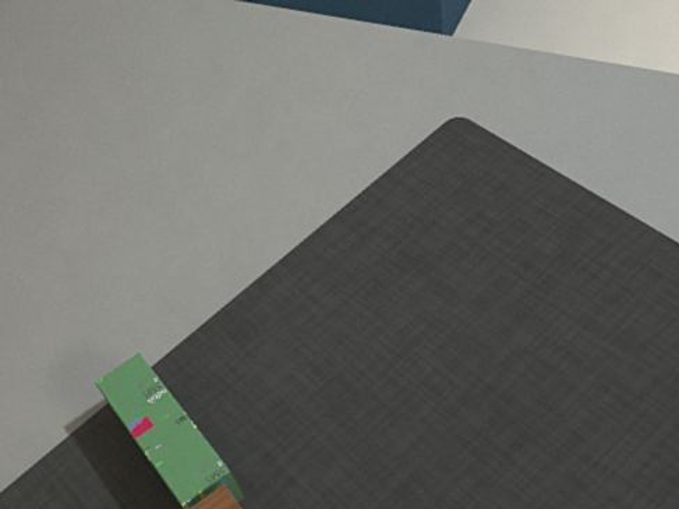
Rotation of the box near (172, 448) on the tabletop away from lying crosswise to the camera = 53°
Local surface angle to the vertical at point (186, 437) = 90°
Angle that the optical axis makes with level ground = 52°
